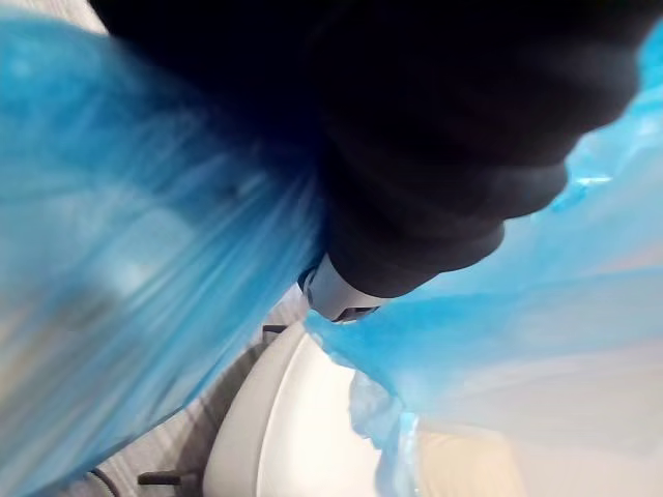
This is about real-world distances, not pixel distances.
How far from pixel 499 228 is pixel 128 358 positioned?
0.10 m

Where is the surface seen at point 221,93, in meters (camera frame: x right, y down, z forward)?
(-0.026, -0.036, 0.070)

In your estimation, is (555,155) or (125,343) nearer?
(555,155)

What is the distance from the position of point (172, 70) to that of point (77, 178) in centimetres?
3.4

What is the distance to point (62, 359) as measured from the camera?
78mm

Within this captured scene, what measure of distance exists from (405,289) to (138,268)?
77 millimetres

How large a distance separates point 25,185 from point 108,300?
0.03m

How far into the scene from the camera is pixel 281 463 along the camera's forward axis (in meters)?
0.52

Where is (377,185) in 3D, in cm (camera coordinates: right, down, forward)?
(0.9, -1.7, 7.3)

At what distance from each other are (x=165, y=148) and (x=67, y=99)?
0.02m

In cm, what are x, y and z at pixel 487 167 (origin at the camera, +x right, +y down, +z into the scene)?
(3.0, -1.9, 6.5)

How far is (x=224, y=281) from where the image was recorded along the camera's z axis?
0.339 feet

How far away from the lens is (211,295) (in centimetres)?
10.2

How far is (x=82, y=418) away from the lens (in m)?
0.08

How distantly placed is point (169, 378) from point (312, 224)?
0.214 feet

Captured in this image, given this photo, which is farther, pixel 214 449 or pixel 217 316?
pixel 214 449

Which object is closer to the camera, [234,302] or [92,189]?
[92,189]

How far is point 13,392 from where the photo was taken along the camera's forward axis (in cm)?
7.1

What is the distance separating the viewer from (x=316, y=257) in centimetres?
11.5

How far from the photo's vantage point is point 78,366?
8.0 cm

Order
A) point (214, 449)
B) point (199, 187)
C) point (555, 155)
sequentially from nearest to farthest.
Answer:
point (555, 155) < point (199, 187) < point (214, 449)

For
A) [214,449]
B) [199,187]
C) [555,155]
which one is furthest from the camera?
[214,449]

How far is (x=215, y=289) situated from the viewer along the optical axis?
0.10 m
